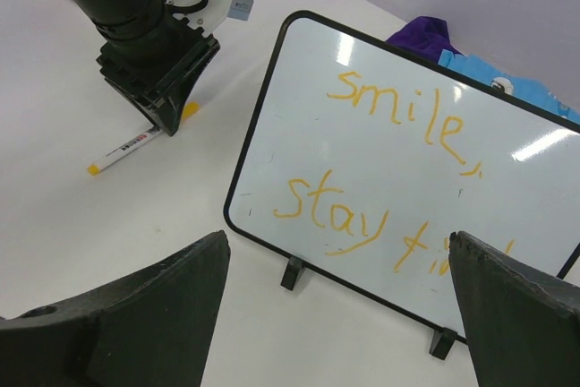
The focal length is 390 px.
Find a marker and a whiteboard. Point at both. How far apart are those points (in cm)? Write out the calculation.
Marker: pixel (144, 137), depth ~ 43.6 cm
Whiteboard: pixel (397, 157), depth ~ 32.5 cm
Offset in the image plane ~ 27.2 cm
Depth offset = 43.6 - 32.5 = 11.1 cm
Total distance = sqrt(offset in the image plane**2 + depth offset**2) = sqrt(27.2**2 + 11.1**2) = 29.4 cm
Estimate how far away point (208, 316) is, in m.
0.126
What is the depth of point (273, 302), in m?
0.367
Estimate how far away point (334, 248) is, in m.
0.360
